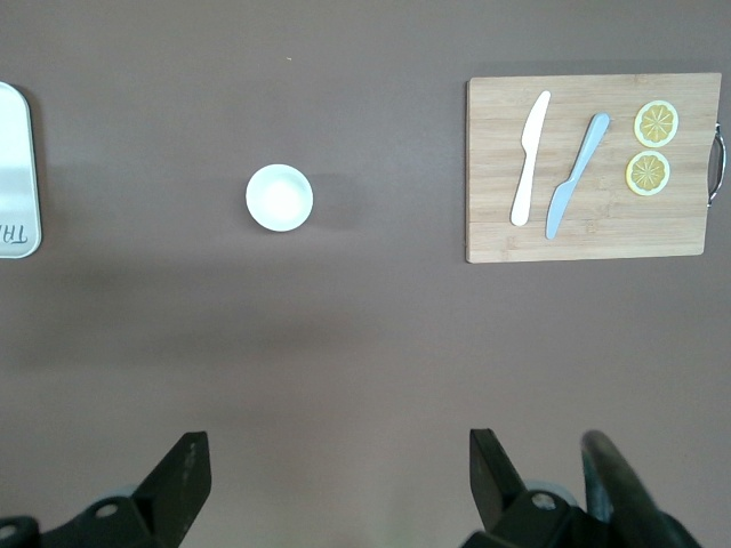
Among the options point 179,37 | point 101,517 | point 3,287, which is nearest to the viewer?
point 101,517

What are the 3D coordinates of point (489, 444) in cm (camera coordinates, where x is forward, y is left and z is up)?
(13.4, -3.7, -5.2)

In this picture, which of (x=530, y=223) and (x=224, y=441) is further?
(x=224, y=441)

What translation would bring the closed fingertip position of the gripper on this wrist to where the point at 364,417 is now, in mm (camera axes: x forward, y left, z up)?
(471, -6, -144)

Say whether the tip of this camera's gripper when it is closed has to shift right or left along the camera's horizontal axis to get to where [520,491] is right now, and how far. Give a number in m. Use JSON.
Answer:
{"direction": "right", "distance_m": 0.050}

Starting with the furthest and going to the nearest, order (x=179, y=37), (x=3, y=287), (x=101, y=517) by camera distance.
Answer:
(x=3, y=287)
(x=179, y=37)
(x=101, y=517)

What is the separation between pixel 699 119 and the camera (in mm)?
575

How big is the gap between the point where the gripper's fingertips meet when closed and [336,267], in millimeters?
444

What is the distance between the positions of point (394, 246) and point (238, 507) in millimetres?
451

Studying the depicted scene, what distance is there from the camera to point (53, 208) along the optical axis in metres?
0.577

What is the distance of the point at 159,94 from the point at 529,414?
26.35 inches

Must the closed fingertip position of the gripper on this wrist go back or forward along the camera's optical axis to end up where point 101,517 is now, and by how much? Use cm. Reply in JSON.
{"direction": "back", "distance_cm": 6.3}

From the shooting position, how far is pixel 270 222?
51.7cm

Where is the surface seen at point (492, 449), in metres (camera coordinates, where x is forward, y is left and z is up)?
(0.131, -0.037, -0.052)

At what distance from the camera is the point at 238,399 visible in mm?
625

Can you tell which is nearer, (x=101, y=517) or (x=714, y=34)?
(x=101, y=517)

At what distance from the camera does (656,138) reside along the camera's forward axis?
57.7 centimetres

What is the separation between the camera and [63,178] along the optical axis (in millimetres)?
572

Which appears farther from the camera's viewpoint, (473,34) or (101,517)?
(473,34)

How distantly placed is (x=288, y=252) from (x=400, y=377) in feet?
0.769

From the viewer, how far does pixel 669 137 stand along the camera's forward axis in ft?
1.895

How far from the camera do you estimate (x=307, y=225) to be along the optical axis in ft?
1.939

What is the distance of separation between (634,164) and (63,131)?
2.449ft

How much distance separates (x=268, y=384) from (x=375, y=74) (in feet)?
1.446

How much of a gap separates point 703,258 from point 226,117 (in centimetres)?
67.8

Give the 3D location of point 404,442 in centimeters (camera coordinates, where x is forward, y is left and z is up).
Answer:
(64.3, -5.3, -24.3)

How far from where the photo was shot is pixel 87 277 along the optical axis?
593mm
